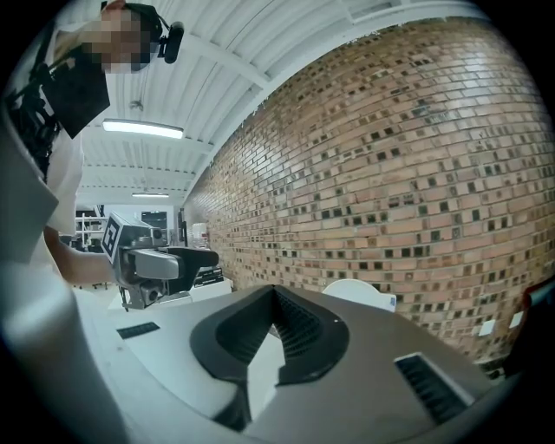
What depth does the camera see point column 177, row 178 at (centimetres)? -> Looks like 320.8 cm.
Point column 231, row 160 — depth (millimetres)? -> Depth: 1612 mm.
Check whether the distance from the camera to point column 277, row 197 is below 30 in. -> Nope.
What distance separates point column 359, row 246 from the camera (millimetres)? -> I'd say 619 mm.
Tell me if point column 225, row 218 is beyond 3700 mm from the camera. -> Nope.
